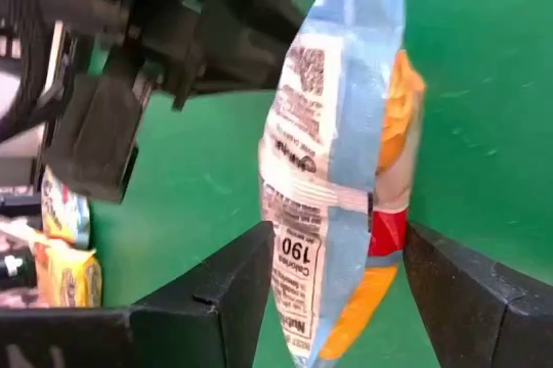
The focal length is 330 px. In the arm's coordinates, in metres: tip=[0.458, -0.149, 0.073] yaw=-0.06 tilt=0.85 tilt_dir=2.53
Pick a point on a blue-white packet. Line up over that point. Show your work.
Blue-white packet: at (315, 175)
Going straight down, the gripper lands at: (345, 240)
Offset right in the picture: about 0.003 m
Offset up in the picture: about 0.020 m
Picture right, in the arm's axes = (cos(yaw), sin(yaw)) = (cos(-0.06), sin(-0.06)) = (0.998, -0.060)
Picture up, in the arm's axes = (-sin(yaw), cos(yaw)) = (0.060, 0.998)
Move = offset right * picture right + offset up * picture up = 0.003 * (0.998, -0.060) + 0.020 * (0.060, 0.998) = (0.004, 0.020) m
New position = tip + move = (0.458, -0.149) + (0.004, 0.020) = (0.462, -0.129) m
Length of the move = sqrt(0.004^2 + 0.020^2) = 0.02040 m
Lined up already (within 0.02 m)? 0.02040 >= 0.02, so no
